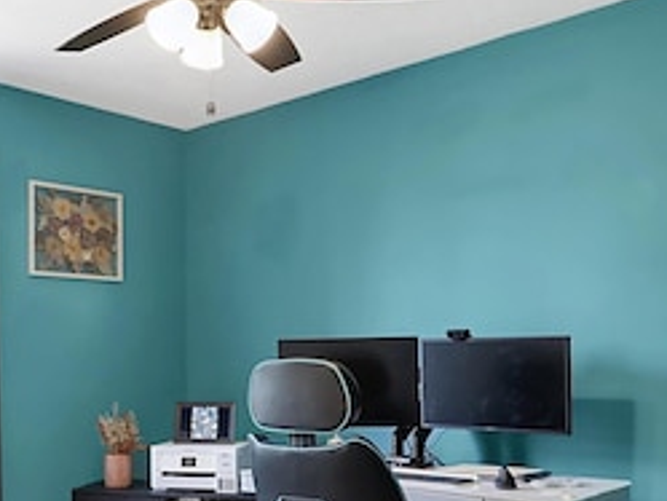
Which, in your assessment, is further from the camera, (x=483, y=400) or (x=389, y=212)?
(x=389, y=212)

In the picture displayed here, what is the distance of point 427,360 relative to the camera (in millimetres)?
3436

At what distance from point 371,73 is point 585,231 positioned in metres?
1.20

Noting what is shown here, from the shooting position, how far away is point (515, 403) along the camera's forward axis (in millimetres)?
3198

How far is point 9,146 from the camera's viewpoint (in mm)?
4028

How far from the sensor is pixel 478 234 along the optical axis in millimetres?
3739

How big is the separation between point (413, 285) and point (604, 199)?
0.84m

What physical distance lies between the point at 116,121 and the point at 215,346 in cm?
124

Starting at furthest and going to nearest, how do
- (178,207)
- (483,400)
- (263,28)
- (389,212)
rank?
(178,207) > (389,212) > (483,400) > (263,28)

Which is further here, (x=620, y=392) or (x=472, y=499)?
(x=620, y=392)

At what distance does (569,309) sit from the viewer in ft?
11.4

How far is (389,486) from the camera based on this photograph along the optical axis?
2594mm

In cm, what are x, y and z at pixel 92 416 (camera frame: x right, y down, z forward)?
(-117, 80, 420)

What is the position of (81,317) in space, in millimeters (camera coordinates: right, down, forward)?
(-1213, 319, 4229)

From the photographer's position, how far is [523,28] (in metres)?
3.67

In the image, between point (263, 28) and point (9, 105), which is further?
point (9, 105)

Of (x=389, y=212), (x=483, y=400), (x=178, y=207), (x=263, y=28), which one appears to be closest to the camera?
(x=263, y=28)

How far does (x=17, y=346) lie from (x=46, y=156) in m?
0.91

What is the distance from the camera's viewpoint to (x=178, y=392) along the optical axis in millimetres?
4658

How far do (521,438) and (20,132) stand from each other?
2.54 metres

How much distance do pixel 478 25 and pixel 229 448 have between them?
1882mm

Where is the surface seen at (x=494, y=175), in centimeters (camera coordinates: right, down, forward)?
(61, -28, 373)

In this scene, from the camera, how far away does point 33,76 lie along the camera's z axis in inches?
155
